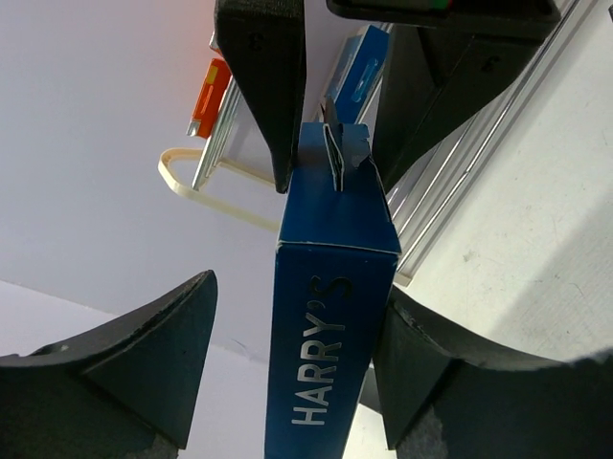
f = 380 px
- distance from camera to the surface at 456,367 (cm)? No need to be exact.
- That's 6 centimeters.
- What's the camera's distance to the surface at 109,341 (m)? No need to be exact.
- It's about 0.08 meters away.
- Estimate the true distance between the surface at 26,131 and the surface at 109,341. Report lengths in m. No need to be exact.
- The distance is about 0.75 meters.
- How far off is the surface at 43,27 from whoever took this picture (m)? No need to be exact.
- The surface at 43,27 sits about 0.58 meters away.
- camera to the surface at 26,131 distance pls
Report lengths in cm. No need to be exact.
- Its depth is about 64 centimeters.
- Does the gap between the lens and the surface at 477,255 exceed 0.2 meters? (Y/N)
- Y
